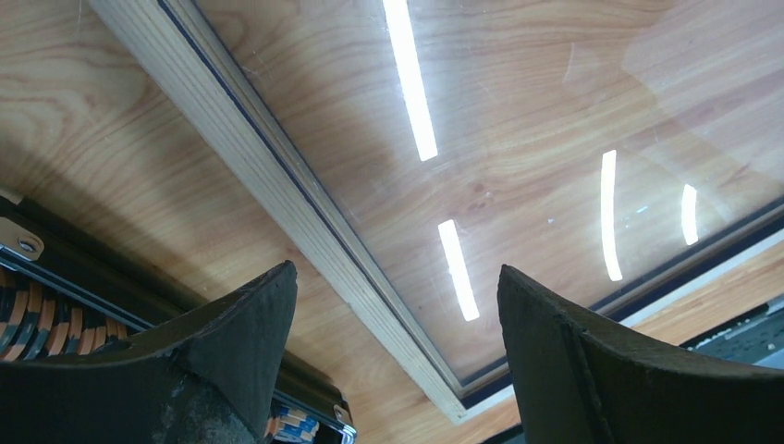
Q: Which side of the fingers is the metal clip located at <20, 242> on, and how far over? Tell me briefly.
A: Approximately 4.4in to the left.
